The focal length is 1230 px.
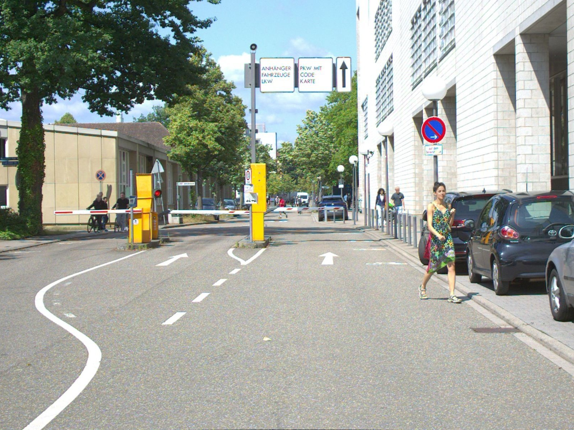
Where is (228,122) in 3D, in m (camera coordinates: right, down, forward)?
(-3.61, -5.72, 76.26)

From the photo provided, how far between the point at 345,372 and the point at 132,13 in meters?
43.0

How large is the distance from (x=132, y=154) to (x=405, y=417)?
61966 millimetres

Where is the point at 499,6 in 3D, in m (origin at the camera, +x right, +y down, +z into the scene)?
(5.38, -5.25, 31.03)

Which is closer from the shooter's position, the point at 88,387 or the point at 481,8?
the point at 88,387

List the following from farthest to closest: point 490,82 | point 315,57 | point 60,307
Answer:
point 315,57, point 490,82, point 60,307

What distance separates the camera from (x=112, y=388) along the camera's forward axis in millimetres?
9582

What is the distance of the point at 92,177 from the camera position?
64.4 meters

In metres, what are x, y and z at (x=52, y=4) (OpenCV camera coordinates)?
(-8.55, -7.63, 44.84)

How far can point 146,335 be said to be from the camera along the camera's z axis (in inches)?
523

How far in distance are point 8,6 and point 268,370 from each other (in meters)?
33.6

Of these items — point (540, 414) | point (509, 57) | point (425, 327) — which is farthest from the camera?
point (509, 57)

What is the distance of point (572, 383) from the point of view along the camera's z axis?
9973 mm

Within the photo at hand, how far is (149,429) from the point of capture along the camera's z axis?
802 centimetres

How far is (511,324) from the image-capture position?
14504 mm

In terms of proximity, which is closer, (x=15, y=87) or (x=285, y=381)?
(x=285, y=381)

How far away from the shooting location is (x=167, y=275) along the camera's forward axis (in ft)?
74.6

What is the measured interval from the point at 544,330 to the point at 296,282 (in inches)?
308

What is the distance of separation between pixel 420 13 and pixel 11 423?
4767 cm

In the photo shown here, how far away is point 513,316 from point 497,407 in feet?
20.1

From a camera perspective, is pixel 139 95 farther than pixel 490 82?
Yes

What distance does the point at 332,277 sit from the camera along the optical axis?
72.6ft

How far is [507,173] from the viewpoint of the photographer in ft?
100.0
